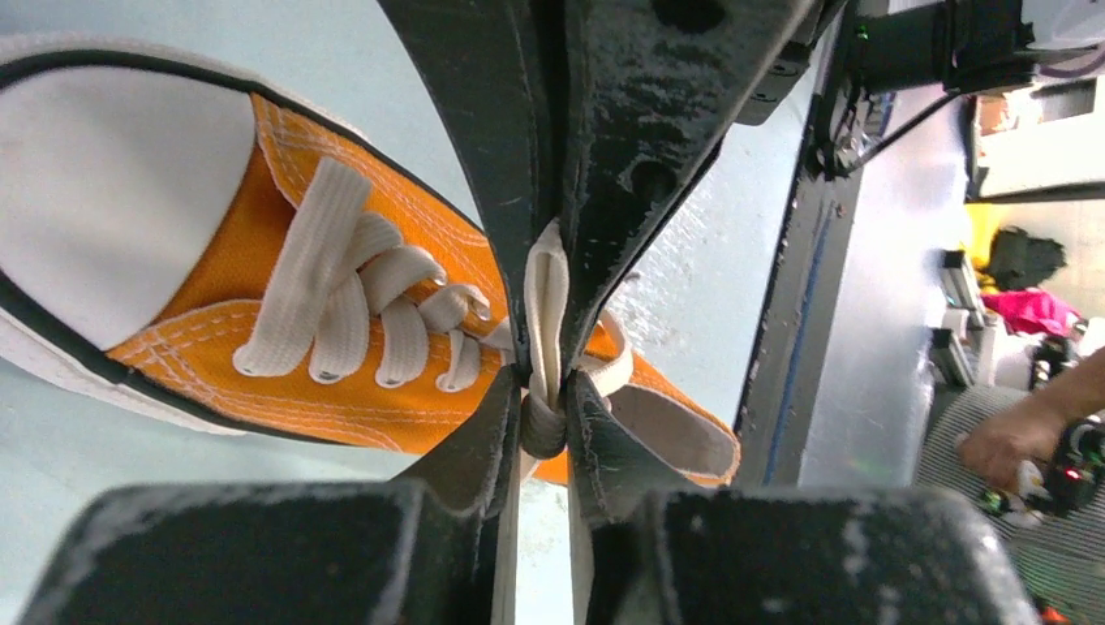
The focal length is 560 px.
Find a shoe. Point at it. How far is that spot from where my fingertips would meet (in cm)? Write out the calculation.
Where the fingertips would meet: pixel (547, 380), depth ≈ 14.9 cm
Shoe: pixel (250, 287), depth ≈ 12.1 cm
Forward = object depth - fingertip depth = 12.1 - 14.9 = -2.8 cm
Right of the fingertips ≈ -6.4 cm
Down from the fingertips ≈ -2.4 cm
Distance = sqrt(forward^2 + right^2 + down^2) = sqrt((-2.8)^2 + (-6.4)^2 + (-2.4)^2) = 7.4 cm
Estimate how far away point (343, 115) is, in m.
0.180
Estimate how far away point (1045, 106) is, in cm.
337.2
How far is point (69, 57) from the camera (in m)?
0.105
